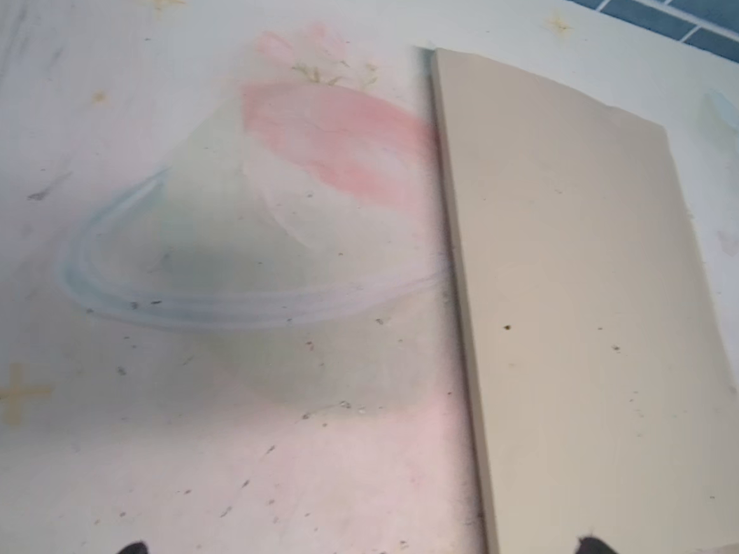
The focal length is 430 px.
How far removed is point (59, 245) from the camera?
0.194m

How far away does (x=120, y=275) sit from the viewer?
19.9cm

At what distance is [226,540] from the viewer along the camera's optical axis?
0.180 metres

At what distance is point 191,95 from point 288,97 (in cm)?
5.6

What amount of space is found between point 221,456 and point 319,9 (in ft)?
0.906

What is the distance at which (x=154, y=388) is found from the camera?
189mm

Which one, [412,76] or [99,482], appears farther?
[412,76]

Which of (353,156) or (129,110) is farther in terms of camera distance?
(353,156)

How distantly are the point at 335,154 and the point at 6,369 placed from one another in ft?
0.631

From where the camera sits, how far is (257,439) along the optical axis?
0.649ft

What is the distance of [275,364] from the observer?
212mm

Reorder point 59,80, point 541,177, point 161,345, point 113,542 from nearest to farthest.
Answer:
1. point 113,542
2. point 161,345
3. point 59,80
4. point 541,177

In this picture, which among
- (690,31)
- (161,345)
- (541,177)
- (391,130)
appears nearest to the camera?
(161,345)

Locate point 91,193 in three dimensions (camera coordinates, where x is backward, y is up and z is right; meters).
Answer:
(-0.207, 0.037, -0.135)

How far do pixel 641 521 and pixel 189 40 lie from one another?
39.4cm

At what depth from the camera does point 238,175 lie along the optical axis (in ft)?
0.782

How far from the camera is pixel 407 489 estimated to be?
0.709 ft

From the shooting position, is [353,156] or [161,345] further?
[353,156]

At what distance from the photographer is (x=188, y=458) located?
18.5 cm

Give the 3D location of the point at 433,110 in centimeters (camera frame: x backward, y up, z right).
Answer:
(-31.7, 11.1, 4.6)

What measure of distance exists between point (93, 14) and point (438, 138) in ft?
0.705

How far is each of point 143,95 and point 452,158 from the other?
0.615ft

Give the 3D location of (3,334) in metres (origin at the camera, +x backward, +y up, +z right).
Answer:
(-0.175, -0.023, -0.155)
